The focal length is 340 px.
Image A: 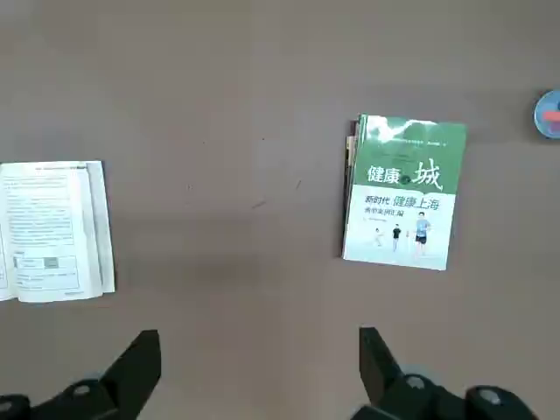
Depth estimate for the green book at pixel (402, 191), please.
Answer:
0.551 meters
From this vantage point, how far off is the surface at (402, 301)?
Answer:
0.614 meters
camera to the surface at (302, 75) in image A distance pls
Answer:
0.568 meters
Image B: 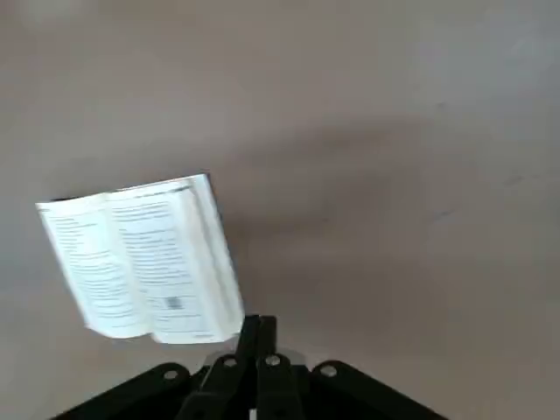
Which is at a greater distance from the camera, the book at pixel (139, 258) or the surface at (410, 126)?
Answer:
The book at pixel (139, 258)
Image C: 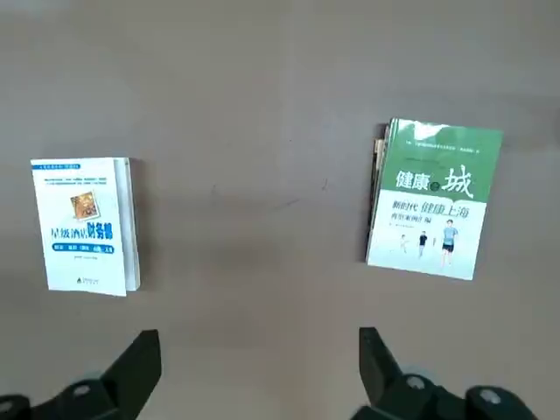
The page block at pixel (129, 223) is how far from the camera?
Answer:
0.602 meters
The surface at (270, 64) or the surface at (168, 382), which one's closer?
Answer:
The surface at (270, 64)
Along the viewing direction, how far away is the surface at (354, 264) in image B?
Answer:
0.405 meters
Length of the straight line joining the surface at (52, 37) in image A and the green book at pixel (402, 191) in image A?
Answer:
0.636 meters
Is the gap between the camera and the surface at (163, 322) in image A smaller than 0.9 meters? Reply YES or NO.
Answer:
YES
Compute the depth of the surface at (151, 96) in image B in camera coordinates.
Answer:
0.438 meters
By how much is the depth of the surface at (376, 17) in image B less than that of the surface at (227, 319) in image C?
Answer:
0.309 meters
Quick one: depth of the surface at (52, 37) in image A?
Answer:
0.564 meters
